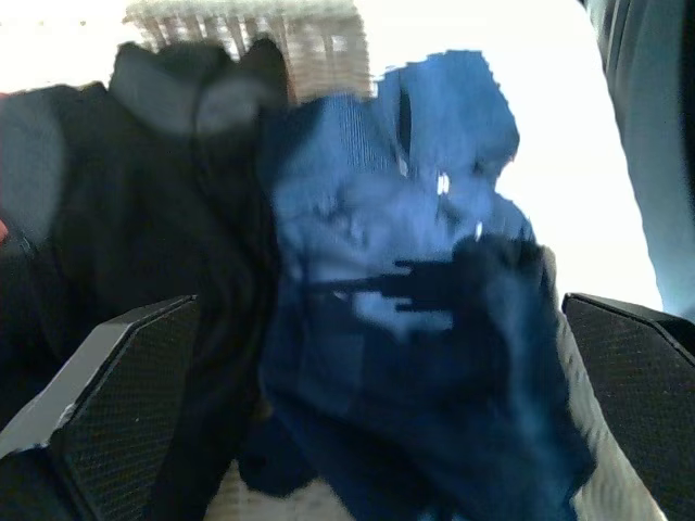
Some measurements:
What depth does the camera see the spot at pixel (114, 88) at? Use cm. 20.5 centimetres
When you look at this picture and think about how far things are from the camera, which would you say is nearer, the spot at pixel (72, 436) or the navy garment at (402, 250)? the spot at pixel (72, 436)
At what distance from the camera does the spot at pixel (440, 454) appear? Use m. 0.184 metres
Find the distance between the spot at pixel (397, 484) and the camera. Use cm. 18.9 centimetres
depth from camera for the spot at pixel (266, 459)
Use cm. 21.7 centimetres
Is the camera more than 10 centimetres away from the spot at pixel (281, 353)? yes
